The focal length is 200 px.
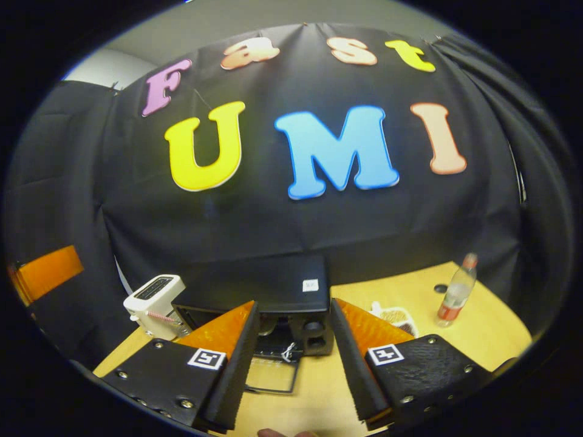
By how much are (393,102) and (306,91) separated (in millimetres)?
292

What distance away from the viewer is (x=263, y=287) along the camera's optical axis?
37.2cm

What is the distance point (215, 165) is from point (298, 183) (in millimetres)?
270

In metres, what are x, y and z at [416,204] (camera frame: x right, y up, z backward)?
(0.401, 0.052, -0.528)

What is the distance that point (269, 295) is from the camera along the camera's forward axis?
0.34 m

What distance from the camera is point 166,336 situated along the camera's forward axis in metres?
0.36

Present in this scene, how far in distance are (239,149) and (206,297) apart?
471 mm

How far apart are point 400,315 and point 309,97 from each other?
75.7cm

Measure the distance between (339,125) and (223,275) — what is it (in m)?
0.58

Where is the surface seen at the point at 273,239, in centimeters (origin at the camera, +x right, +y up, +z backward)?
(-5.5, -7.4, -59.6)

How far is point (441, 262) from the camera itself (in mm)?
557

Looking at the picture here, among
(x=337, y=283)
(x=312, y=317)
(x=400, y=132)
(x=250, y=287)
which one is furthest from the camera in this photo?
(x=337, y=283)

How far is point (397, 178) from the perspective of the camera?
1.712ft

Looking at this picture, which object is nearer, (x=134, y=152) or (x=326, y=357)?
(x=326, y=357)

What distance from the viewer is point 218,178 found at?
0.56 m

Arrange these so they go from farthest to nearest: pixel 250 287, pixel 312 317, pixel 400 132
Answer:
1. pixel 400 132
2. pixel 250 287
3. pixel 312 317

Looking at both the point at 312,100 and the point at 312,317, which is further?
the point at 312,100

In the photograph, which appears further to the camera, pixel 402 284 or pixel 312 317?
pixel 402 284

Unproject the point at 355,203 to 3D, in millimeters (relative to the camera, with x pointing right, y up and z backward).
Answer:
(190, 50, -552)

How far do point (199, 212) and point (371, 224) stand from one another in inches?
21.72

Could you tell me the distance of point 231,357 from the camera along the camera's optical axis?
0.07m

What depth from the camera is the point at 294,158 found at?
0.54m

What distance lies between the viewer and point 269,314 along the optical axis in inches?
11.50
